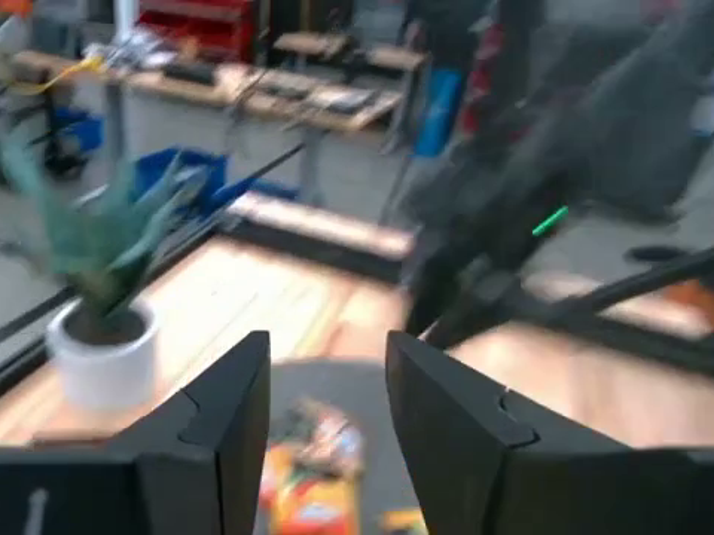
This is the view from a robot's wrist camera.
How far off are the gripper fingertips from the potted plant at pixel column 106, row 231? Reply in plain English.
The gap is 0.339 metres.
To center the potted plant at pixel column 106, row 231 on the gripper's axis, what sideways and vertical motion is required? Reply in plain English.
Move the gripper 0.162 metres left and 0.050 metres down.
